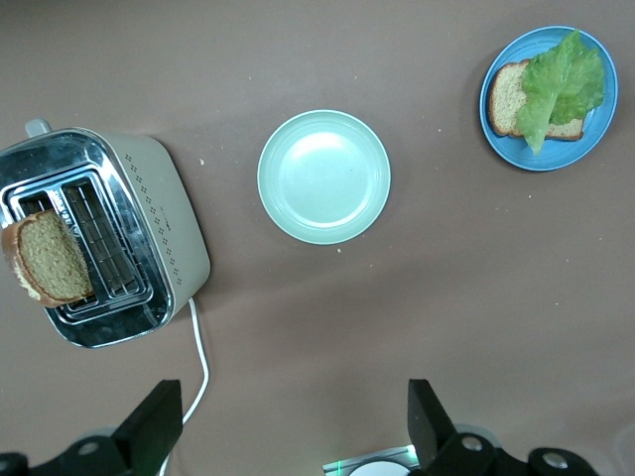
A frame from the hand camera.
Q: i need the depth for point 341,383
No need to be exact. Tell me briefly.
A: 0.67 m or so.
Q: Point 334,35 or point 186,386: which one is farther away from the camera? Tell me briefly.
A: Point 186,386.
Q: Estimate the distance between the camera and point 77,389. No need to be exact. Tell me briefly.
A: 0.68 m or so.
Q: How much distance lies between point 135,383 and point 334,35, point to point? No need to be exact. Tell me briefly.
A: About 0.66 m apart.
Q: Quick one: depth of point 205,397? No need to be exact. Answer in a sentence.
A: It's about 0.68 m away.
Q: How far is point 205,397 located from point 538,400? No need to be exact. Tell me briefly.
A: Best guess: 0.59 m.
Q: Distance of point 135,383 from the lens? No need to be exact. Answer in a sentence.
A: The depth is 0.67 m.
